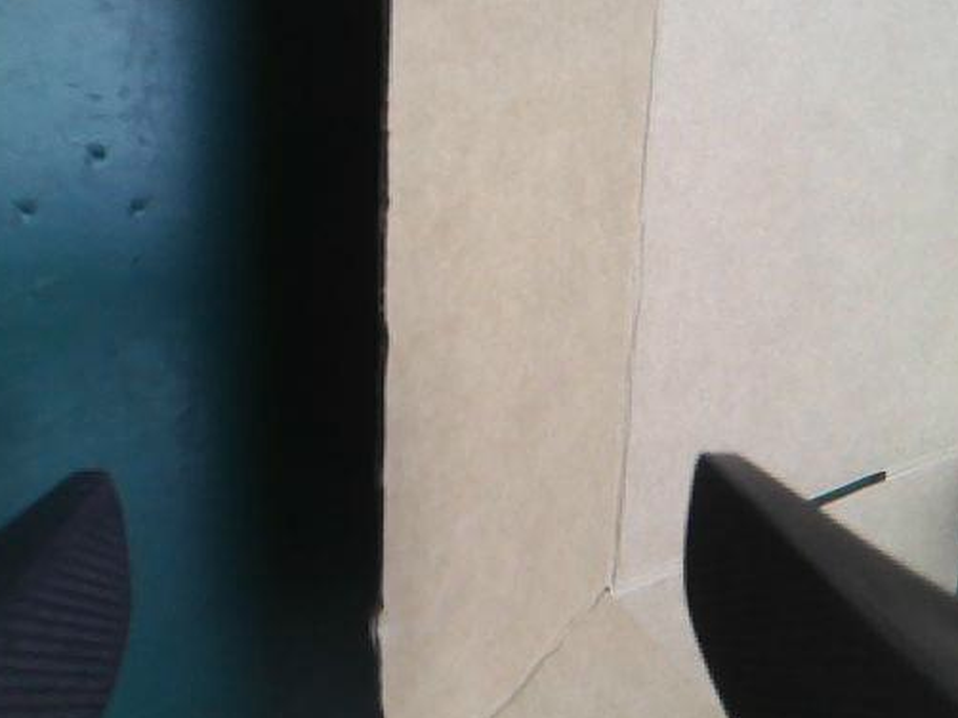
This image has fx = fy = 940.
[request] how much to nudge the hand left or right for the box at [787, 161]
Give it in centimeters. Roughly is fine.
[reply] I'd say 10cm right.
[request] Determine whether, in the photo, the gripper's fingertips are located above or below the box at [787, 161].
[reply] In the photo, the gripper's fingertips are below the box at [787, 161].
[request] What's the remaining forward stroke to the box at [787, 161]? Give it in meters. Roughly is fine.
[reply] About 0.14m.
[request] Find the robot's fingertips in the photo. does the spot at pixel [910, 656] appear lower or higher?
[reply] The spot at pixel [910, 656] is lower in the photo.
